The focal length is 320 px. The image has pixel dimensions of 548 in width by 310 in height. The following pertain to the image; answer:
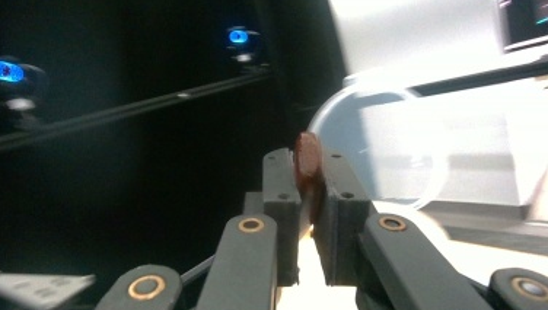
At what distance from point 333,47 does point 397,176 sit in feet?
4.615

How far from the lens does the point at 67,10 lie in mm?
1011

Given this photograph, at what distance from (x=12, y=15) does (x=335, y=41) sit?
130.4 centimetres

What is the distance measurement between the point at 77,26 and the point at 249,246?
1.238 metres

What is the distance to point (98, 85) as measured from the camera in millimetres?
1073

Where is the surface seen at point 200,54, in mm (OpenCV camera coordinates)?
(-306, -419, 1318)

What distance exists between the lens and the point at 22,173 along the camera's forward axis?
94.6cm

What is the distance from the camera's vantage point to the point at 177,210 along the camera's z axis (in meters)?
1.266

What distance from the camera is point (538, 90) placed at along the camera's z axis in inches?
53.73

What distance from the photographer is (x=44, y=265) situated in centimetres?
98.8

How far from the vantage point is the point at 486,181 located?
1.601 meters

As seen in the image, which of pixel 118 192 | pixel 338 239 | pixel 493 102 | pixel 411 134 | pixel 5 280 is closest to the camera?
pixel 338 239

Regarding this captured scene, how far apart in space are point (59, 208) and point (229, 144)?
67.2 centimetres

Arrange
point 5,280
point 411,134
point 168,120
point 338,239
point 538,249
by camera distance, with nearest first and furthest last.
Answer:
point 338,239 → point 411,134 → point 5,280 → point 168,120 → point 538,249

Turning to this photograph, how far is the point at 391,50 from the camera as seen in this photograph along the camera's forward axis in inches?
62.09

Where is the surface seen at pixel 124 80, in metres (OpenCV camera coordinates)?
(-0.533, -0.265, 1.127)

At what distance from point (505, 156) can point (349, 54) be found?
915mm

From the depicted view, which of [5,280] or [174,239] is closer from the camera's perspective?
[5,280]

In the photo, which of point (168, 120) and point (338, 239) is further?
point (168, 120)

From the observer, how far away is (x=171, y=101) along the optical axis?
4.016 feet

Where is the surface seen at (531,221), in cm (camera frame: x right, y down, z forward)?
(123.0, 32.1, 150.4)

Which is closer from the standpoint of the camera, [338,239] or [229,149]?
[338,239]

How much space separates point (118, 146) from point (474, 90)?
1.558 metres
